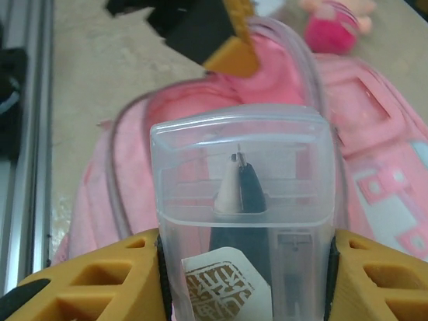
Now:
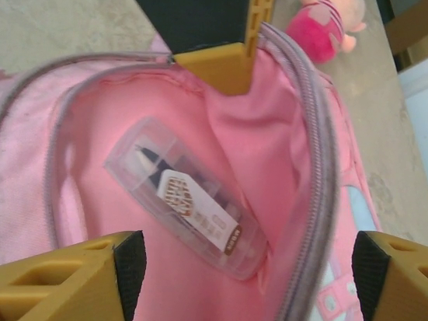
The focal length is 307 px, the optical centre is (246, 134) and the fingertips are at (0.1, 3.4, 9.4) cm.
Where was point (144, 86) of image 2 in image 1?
[194, 99]
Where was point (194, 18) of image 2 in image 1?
[204, 37]
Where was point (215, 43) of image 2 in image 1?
[219, 44]
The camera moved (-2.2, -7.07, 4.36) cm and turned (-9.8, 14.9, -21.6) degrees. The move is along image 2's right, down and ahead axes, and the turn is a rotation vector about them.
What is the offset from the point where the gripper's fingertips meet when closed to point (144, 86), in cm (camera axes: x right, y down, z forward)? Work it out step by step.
In image 1: (194, 99)
Lens distortion: small
Without the rotation = (194, 99) rotated by (9.8, -14.9, 21.6) degrees = (134, 5)
Shift in y = 5 - 86 = -81 px
Pixels from centre = 5 - 134 = -129 px
Depth = (focal length · move down - pixels from centre · move ahead) / shift = (307 · (-7.07) - (-129) · 4.36) / (-81) = (-2170.49 - (-562.44)) / (-81) = -1608.05 / (-81) = 19.9 cm
Right of the camera = (x - centre x) · depth / focal length = (144 - 246) · 19.9 / 307 = -6.6 cm
Down from the camera = (y - centre y) · depth / focal length = (86 - 134) · 19.9 / 307 = -3.1 cm
From the fingertips = (right, down, depth) - fingertips = (-6.6, -3.1, 19.9) - (0.1, 3.4, 9.4) = (-6.7, -6.5, 10.5) cm
Between the fingers? no
